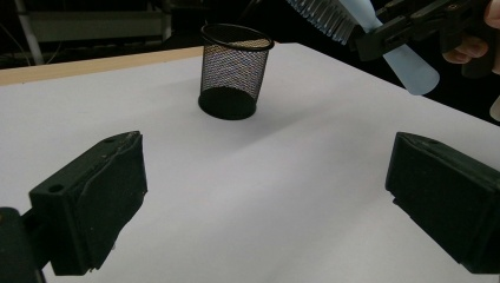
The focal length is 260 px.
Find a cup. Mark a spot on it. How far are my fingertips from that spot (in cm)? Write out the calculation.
Where the fingertips would meet: at (271, 158), depth: about 11.4 cm
Cup: at (236, 46), depth: about 27.7 cm
Ahead = object depth - fingertip depth = 27.7 - 11.4 = 16.3 cm
Right of the fingertips: about -2.4 cm
Down from the fingertips: about -11.0 cm
Total distance = sqrt(ahead^2 + right^2 + down^2) = sqrt(16.3^2 + (-2.4)^2 + (-11.0)^2) = 19.8 cm
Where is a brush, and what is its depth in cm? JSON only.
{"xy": [334, 14], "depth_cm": 20.2}
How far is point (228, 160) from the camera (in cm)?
27.8
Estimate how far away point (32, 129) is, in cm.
26.4
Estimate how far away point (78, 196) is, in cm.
5.7
